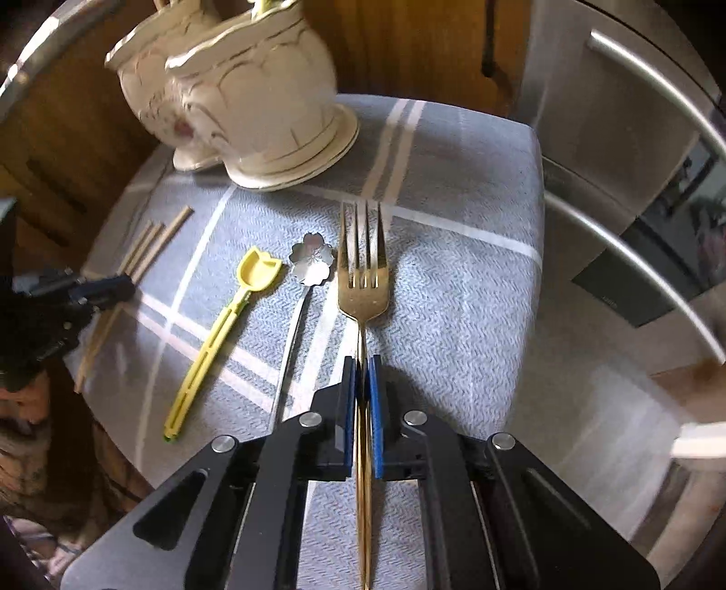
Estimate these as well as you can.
The actual distance between the gold fork at pixel x=363, y=277 and the yellow tulip-shaped spoon at pixel x=213, y=336 is close to 0.09 meters.
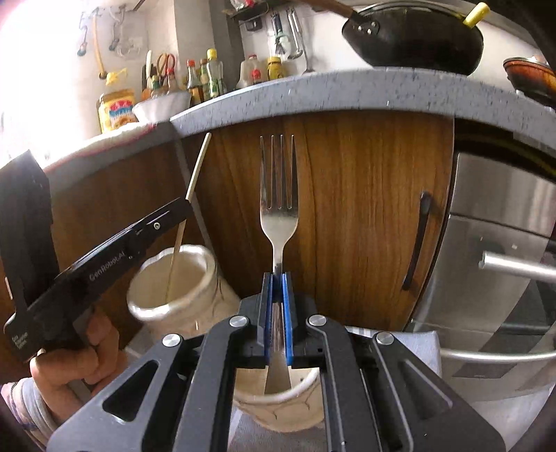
The actual distance between the fork at pixel x=278, y=208 and the spot at pixel x=391, y=169 is close to 0.16 meters.
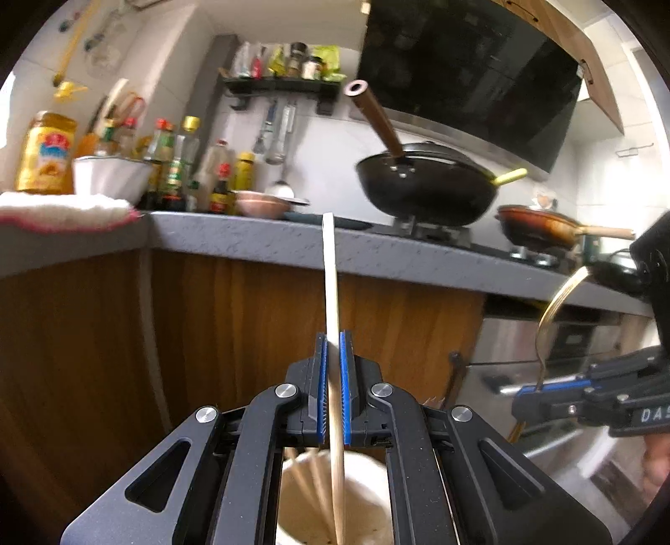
The actual distance between the black wok at pixel x=426, y=189 and the white ceramic holder at pixel x=368, y=495 is close to 0.48 meters.
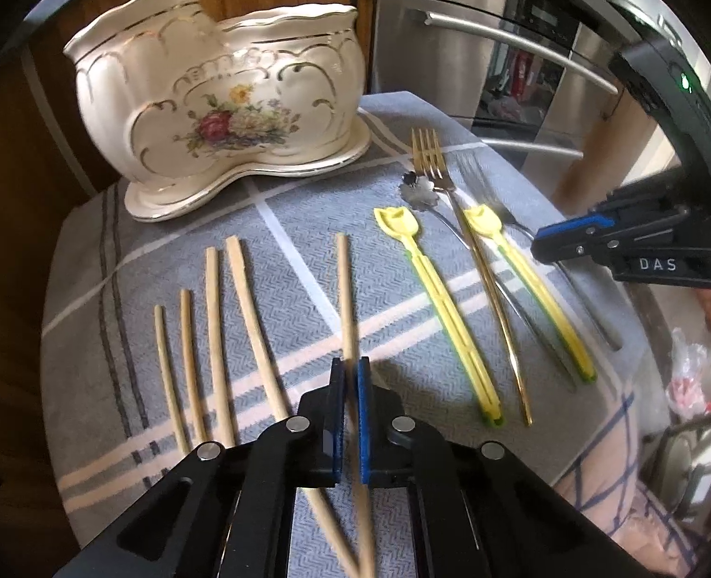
The actual distance between the spot at pixel x=144, y=193 and the ceramic holder at pixel x=221, y=105 is close to 0.08 meters.
